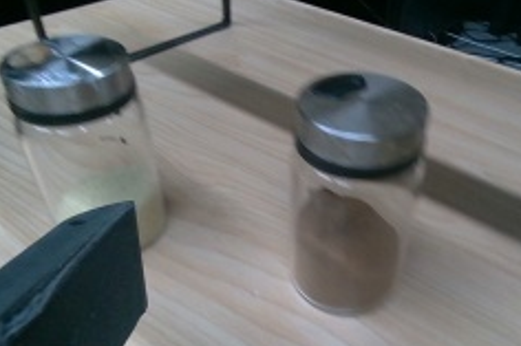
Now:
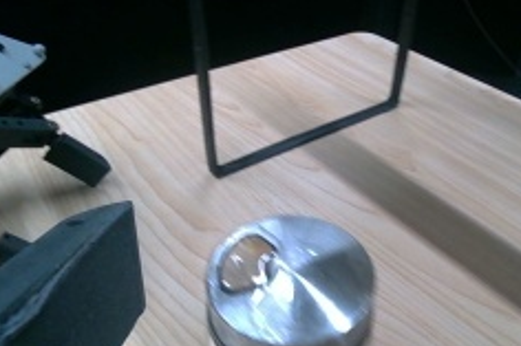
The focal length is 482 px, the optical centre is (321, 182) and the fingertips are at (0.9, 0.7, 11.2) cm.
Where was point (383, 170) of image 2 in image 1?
[211, 69]
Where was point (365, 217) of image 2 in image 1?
[192, 100]
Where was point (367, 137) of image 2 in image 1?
[200, 49]
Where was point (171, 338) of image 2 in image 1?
[18, 189]
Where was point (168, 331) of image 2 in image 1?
[16, 186]
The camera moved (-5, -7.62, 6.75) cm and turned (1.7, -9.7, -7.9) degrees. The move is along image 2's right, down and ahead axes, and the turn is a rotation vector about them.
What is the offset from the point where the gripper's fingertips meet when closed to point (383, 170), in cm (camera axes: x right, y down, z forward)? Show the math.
Match in image 1: (211, 69)
Lens distortion: small
With the camera's turn undone = (211, 69) rotated by (-1.7, 9.7, 7.9) degrees = (310, 78)
Disparity in y = 78 - 170 = -92 px
Pixels from centre = 78 - 182 = -104 px
Depth = (focal length * move down - pixels from centre * move ahead) / disparity = (482 * (-7.62) - (-104) * 6.75) / (-92) = (-3672.84 - (-702)) / (-92) = -2970.84 / (-92) = 32.3 cm
Right of the camera = (x - centre x) * depth / focal length = (383 - 321) * 32.3 / 482 = 4.2 cm
Down from the camera = (y - centre y) * depth / focal length = (170 - 182) * 32.3 / 482 = -0.8 cm
From the fingertips = (right, down, depth) - fingertips = (4.2, -0.8, 32.3) - (0.9, 0.7, 11.2) = (3.3, -1.5, 21.1) cm
Between the fingers? no
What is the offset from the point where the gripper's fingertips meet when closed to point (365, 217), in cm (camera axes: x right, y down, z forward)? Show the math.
Match in image 1: (192, 100)
Lens distortion: small
With the camera's turn undone = (192, 100) rotated by (-1.7, 9.7, 7.9) degrees = (288, 106)
Disparity in y = 106 - 217 = -111 px
Pixels from centre = 106 - 182 = -76 px
Depth = (focal length * move down - pixels from centre * move ahead) / disparity = (482 * (-7.62) - (-76) * 6.75) / (-111) = (-3672.84 - (-513)) / (-111) = -3159.84 / (-111) = 28.5 cm
Right of the camera = (x - centre x) * depth / focal length = (365 - 321) * 28.5 / 482 = 2.6 cm
Down from the camera = (y - centre y) * depth / focal length = (217 - 182) * 28.5 / 482 = 2.1 cm
From the fingertips = (right, down, depth) - fingertips = (2.6, 2.1, 28.5) - (0.9, 0.7, 11.2) = (1.7, 1.4, 17.3) cm
Between the fingers? no
